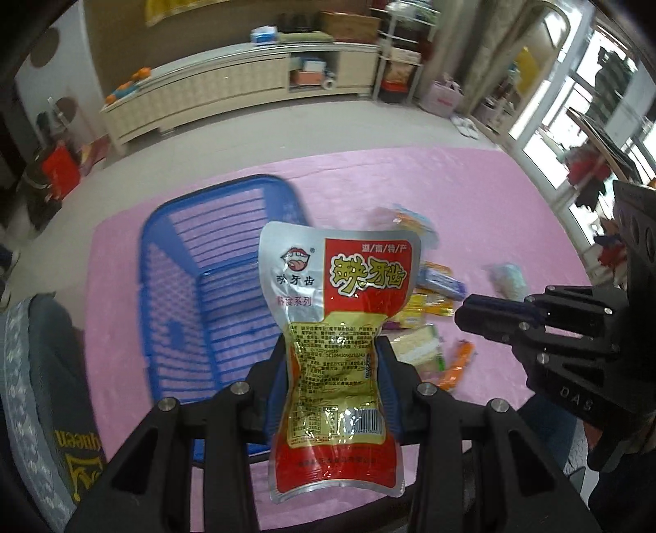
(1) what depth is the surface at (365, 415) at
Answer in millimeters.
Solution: 93 millimeters, roughly.
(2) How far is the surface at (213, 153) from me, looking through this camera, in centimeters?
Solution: That's 102.2 centimeters.
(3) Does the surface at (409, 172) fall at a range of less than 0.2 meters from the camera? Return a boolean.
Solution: false
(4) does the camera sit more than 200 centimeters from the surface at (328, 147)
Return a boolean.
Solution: false
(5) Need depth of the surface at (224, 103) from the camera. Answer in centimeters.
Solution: Its depth is about 110.5 centimeters.
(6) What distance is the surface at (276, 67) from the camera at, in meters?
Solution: It's about 1.021 meters away.
